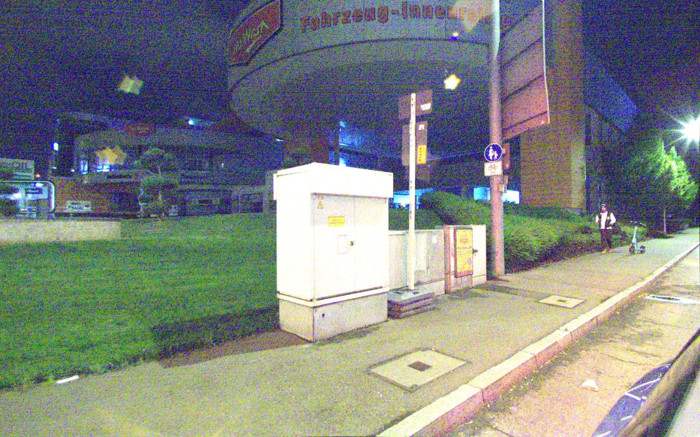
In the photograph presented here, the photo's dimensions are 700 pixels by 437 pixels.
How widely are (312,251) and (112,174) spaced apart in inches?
2120

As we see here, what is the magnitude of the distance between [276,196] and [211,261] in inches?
110

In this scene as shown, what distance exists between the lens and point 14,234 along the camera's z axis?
6.12 meters

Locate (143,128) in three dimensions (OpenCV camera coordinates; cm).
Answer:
(-2637, -1088, 4736)

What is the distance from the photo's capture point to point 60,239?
656cm

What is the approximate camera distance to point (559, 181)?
2443 centimetres

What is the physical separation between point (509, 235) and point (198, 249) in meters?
7.37

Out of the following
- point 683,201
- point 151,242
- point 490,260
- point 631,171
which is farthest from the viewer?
point 683,201

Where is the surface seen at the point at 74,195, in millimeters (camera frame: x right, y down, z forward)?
(-40024, -2660, 53565)

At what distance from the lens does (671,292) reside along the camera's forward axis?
7075 millimetres

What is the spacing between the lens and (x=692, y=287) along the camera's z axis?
7517 millimetres

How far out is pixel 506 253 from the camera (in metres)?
9.06

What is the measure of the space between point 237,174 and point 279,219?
4905 centimetres

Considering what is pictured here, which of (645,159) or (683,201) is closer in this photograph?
(645,159)

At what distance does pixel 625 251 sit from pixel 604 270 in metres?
6.72

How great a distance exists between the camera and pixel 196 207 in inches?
2587

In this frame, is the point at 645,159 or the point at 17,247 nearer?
the point at 17,247

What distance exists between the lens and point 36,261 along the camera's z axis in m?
5.14

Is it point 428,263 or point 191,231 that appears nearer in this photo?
point 428,263

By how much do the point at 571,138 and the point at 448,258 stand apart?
22390 mm

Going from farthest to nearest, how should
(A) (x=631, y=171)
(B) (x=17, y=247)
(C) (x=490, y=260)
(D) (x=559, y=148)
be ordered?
1. (A) (x=631, y=171)
2. (D) (x=559, y=148)
3. (C) (x=490, y=260)
4. (B) (x=17, y=247)

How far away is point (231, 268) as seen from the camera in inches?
250

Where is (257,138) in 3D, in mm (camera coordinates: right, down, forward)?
(-12846, -10703, 52896)
